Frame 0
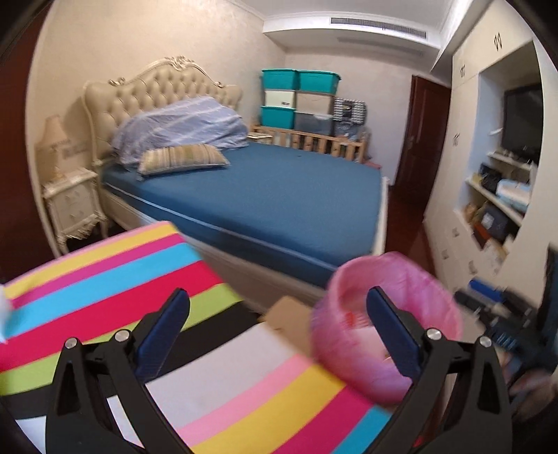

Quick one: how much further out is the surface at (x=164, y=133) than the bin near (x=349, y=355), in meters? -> Measured from the camera, the surface at (x=164, y=133) sits behind the bin near (x=349, y=355) by 1.10 m.
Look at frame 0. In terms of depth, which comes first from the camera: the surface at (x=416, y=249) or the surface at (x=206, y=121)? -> Of the surface at (x=416, y=249) and the surface at (x=206, y=121), nearest the camera position is the surface at (x=206, y=121).
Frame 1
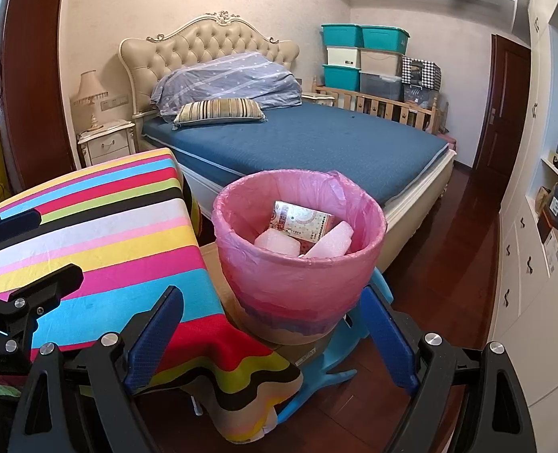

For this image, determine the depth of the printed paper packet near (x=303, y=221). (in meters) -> In camera coordinates, the printed paper packet near (x=303, y=221) has a depth of 0.38 m.
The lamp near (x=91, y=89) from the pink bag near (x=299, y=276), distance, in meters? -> Straight-line distance, the lamp near (x=91, y=89) to the pink bag near (x=299, y=276): 2.01 m.
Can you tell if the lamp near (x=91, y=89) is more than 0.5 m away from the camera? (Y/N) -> Y
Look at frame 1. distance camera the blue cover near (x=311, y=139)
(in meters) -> The distance between the lens and the blue cover near (x=311, y=139) is 1.09 m.
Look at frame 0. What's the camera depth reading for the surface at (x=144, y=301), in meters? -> The photo places the surface at (x=144, y=301) at a depth of 0.24 m.
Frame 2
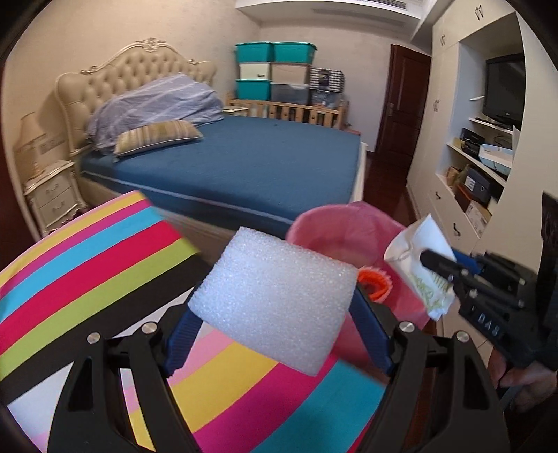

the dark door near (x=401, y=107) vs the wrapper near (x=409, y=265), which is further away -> Of the two, the dark door near (x=401, y=107) and the wrapper near (x=409, y=265), the farther is the dark door.
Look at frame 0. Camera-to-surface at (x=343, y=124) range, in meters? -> From where the picture was taken, the surface at (x=343, y=124) is about 2.57 m away.
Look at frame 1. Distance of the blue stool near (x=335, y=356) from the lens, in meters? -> The distance from the camera to the blue stool near (x=335, y=356) is 0.56 m.
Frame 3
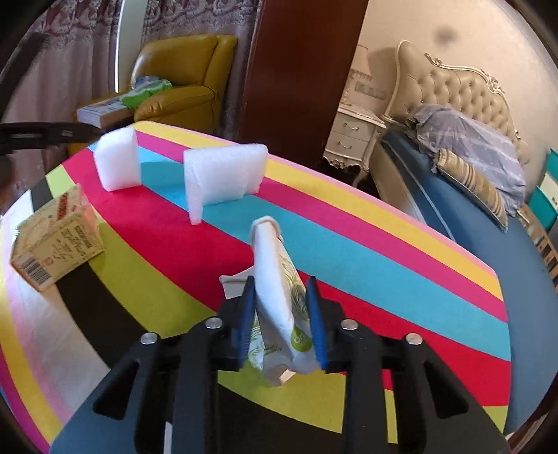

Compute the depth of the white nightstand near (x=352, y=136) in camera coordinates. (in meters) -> The z-distance from the camera to the white nightstand near (x=352, y=136) is 1.28 m.
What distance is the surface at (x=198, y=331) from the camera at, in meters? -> From where the picture was taken, the surface at (x=198, y=331) is about 0.07 m away.
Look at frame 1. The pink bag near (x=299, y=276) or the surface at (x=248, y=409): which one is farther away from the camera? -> Of the two, the pink bag near (x=299, y=276) and the surface at (x=248, y=409), the farther is the surface at (x=248, y=409).
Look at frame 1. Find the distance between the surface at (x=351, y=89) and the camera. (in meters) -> The photo places the surface at (x=351, y=89) at a depth of 2.76 m.
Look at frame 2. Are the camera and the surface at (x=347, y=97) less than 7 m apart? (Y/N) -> Y
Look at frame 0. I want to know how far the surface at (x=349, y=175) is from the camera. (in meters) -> The z-distance from the camera to the surface at (x=349, y=175) is 1.41 m.
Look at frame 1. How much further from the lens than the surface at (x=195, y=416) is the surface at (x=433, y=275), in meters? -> With the surface at (x=195, y=416) set to zero depth, the surface at (x=433, y=275) sits at 0.61 m.
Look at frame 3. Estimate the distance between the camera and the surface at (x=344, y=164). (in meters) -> The z-distance from the camera to the surface at (x=344, y=164) is 1.43 m.
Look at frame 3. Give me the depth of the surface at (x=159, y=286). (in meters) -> The depth of the surface at (x=159, y=286) is 0.14 m.
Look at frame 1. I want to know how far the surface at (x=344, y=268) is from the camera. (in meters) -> Measured from the camera, the surface at (x=344, y=268) is 0.24 m away.
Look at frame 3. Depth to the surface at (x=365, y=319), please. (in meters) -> The surface at (x=365, y=319) is at a depth of 0.15 m.
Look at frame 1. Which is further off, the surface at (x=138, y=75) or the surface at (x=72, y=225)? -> Seen from the camera, of the surface at (x=138, y=75) and the surface at (x=72, y=225) the further one is the surface at (x=138, y=75).
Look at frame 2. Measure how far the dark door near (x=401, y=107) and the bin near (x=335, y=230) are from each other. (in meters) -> The bin near (x=335, y=230) lies at a distance from the dark door near (x=401, y=107) of about 3.40 m.
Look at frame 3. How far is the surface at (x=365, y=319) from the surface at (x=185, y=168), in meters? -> The surface at (x=185, y=168) lies at a distance from the surface at (x=365, y=319) of about 0.20 m.
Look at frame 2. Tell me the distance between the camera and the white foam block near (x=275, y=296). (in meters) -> The scene depth at the white foam block near (x=275, y=296) is 0.09 m.
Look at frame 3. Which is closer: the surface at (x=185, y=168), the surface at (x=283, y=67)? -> Out of the surface at (x=185, y=168) and the surface at (x=283, y=67), closest to the camera is the surface at (x=185, y=168).
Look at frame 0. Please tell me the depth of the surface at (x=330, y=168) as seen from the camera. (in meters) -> From where the picture was taken, the surface at (x=330, y=168) is about 1.48 m away.
